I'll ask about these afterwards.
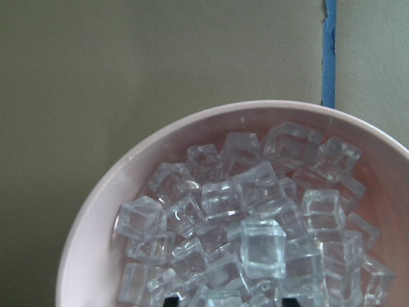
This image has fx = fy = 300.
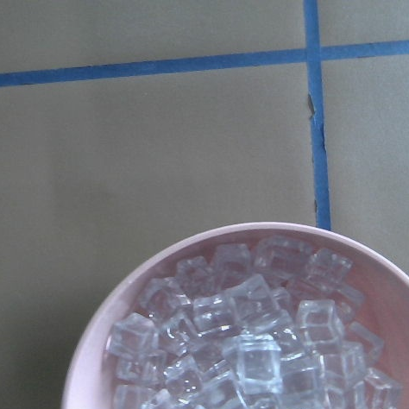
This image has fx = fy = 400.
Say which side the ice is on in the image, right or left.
left

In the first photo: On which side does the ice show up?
left

